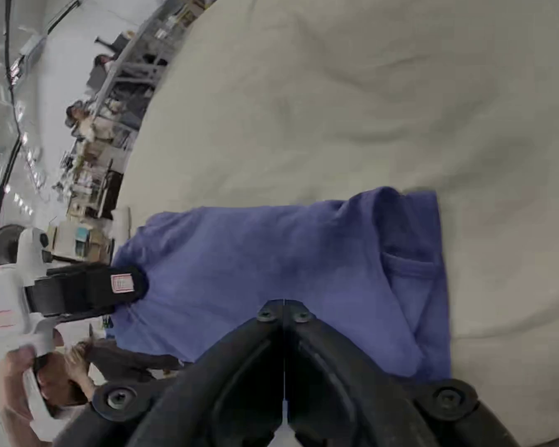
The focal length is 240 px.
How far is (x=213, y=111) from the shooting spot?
0.407 m

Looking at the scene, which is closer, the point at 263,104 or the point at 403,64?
the point at 403,64

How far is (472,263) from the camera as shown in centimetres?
12.7

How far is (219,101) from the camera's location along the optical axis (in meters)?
0.399

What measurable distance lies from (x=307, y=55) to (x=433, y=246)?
0.294 metres

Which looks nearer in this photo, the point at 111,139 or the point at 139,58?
the point at 139,58

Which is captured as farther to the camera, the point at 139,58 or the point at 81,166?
the point at 81,166

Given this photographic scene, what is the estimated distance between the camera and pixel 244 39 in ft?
1.373

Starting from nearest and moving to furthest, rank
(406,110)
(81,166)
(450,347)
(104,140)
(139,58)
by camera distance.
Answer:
(450,347), (406,110), (139,58), (104,140), (81,166)

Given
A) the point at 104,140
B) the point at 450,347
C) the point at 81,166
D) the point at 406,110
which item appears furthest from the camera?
the point at 81,166

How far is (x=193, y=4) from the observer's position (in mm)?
2947

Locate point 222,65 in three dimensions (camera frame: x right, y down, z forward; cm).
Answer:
(-13.4, -35.9, 44.7)

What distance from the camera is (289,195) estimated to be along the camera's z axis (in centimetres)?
24.7

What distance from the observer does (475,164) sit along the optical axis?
13.5cm

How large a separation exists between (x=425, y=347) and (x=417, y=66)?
9.84 inches

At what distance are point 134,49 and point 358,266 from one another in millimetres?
1484

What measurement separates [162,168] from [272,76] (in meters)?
0.350

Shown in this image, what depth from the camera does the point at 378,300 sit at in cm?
15.9

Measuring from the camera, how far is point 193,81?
21.37 inches

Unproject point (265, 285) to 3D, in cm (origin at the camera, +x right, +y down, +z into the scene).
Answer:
(-1.4, 6.0, 22.1)

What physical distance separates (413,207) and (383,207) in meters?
0.024

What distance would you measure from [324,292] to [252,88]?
1.064ft

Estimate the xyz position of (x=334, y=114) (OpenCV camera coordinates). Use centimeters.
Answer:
(5.9, -11.6, 22.9)
